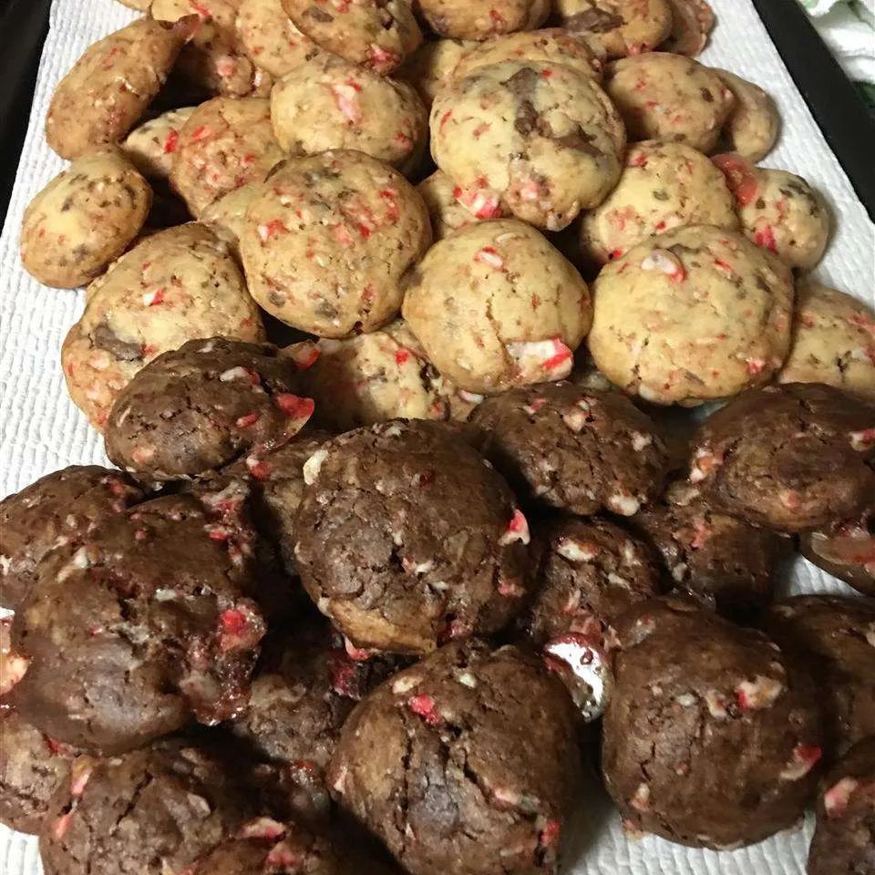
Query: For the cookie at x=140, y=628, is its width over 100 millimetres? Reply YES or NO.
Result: NO
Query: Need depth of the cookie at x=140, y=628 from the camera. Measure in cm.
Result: 26.4 centimetres
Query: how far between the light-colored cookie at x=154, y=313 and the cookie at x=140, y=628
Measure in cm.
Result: 9.9 centimetres
